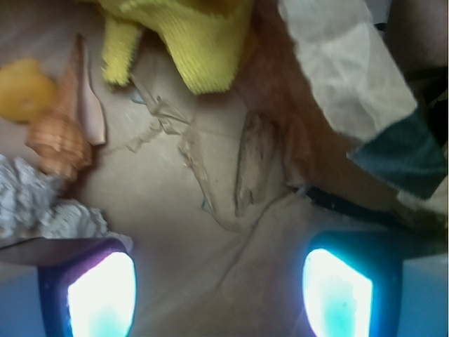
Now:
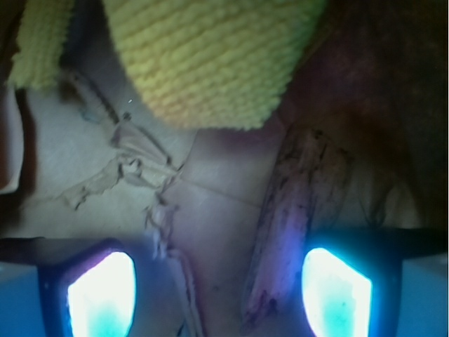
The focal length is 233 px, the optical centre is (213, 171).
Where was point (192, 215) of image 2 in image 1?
[200, 146]
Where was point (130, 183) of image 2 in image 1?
[166, 133]
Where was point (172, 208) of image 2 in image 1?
[189, 144]
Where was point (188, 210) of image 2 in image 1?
[198, 144]
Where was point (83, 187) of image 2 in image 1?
[139, 138]
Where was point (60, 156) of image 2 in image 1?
[122, 123]
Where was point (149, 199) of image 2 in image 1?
[177, 140]
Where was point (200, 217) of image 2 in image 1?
[205, 147]
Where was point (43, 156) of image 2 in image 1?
[112, 124]
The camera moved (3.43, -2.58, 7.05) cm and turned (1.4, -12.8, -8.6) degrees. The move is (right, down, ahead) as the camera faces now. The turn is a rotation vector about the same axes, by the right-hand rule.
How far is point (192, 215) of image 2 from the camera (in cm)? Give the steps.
In image 1: (200, 146)
Lens distortion: small
With the camera's turn undone = (200, 146) rotated by (-1.4, 12.8, 8.6) degrees = (256, 154)
Disparity in x = 256 - 192 = 64 px
Pixels from centre = 256 - 213 = 43 px
Depth = (focal length × move right - pixels from centre × move ahead) / disparity = (233 × 3.43 - 43 × 7.05) / 64 = (799.19 - 303.15) / 64 = 496.04 / 64 = 7.8 cm
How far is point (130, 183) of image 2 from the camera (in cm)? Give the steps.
In image 1: (166, 133)
Lens distortion: small
With the camera's turn undone = (166, 133) rotated by (-1.4, 12.8, 8.6) degrees = (224, 137)
Disparity in x = 224 - 130 = 94 px
Pixels from centre = 224 - 213 = 11 px
Depth = (focal length × move right - pixels from centre × move ahead) / disparity = (233 × 3.43 - 11 × 7.05) / 94 = (799.19 - 77.55) / 94 = 721.64 / 94 = 7.7 cm
